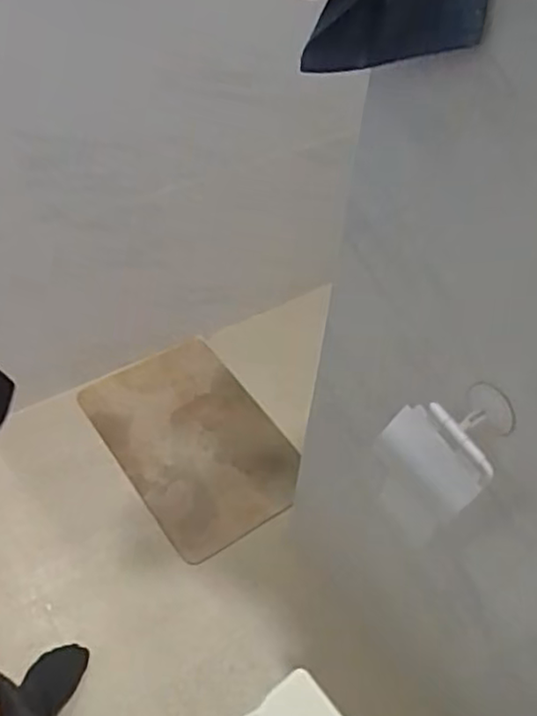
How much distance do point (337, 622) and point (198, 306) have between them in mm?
926

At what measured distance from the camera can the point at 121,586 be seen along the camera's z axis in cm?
146.2

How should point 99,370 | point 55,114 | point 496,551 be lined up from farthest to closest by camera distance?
point 99,370, point 55,114, point 496,551

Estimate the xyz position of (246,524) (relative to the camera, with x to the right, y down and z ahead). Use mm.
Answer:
(-49, 388, 1557)

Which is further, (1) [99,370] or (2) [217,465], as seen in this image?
(1) [99,370]

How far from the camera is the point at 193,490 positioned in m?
1.63

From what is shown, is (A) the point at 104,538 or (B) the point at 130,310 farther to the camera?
(B) the point at 130,310

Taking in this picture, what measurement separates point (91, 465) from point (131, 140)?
0.77 m

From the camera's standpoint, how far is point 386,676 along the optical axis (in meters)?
1.34

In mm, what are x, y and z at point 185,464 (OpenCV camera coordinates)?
(-207, 268, 1684)

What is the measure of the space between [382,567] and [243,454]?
496mm

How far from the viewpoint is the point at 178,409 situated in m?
1.79

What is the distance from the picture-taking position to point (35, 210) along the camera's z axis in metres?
1.59

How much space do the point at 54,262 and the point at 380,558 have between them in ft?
3.55

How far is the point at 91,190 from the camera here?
153.0 centimetres

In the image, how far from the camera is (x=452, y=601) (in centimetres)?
129.6

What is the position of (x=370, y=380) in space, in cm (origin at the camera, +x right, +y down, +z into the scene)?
(16.9, 3.8, 110.9)

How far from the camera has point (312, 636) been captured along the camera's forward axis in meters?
1.42

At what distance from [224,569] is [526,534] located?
65.6cm

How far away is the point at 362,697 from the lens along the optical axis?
1344 millimetres

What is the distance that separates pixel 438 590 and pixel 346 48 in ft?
3.41

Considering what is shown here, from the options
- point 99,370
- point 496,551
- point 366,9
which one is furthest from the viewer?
point 99,370

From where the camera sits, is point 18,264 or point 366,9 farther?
point 18,264
